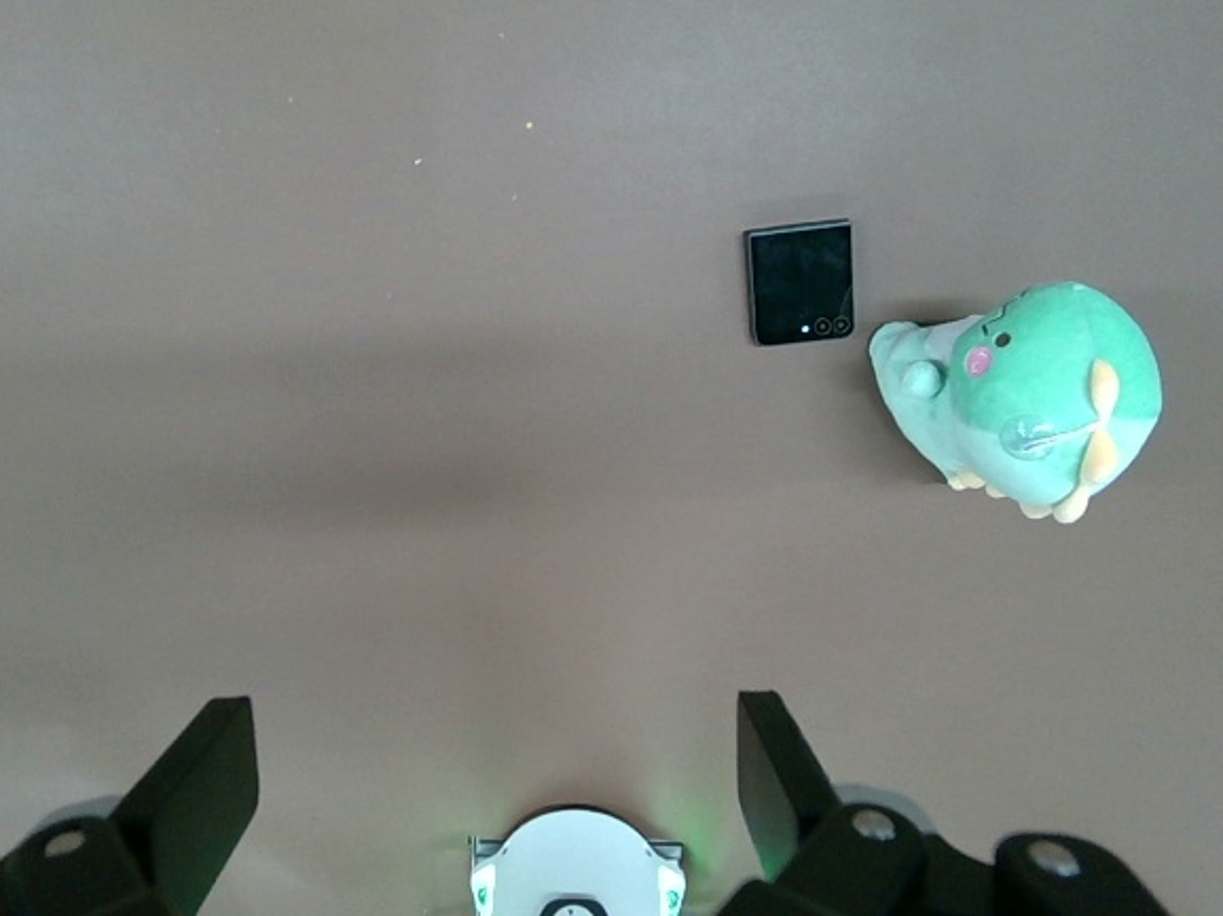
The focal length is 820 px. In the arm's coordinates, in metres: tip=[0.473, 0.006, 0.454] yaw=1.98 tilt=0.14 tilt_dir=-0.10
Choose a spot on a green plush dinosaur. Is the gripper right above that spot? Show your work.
Green plush dinosaur: at (1033, 398)
Going straight down, the gripper lands at: (571, 347)
Gap right in the image ≈ 0.249 m
Gap up in the image ≈ 0.001 m
Image right, in the arm's axes = (cos(yaw), sin(yaw)) = (cos(1.98), sin(1.98)) = (-0.398, 0.917)
Image up, in the arm's axes = (-sin(yaw), cos(yaw)) = (-0.917, -0.398)
Move = gap right · image right + gap up · image up = 0.249 · (-0.398, 0.917) + 0.001 · (-0.917, -0.398) = (-0.100, 0.228) m
Goal = tip + move = (0.473, 0.006) + (-0.100, 0.228) = (0.373, 0.234) m
Distance to move = √((-0.100)² + 0.228²) = 0.249 m
Lined up (within 0.02 m)? 0.249 ≥ 0.02, so no
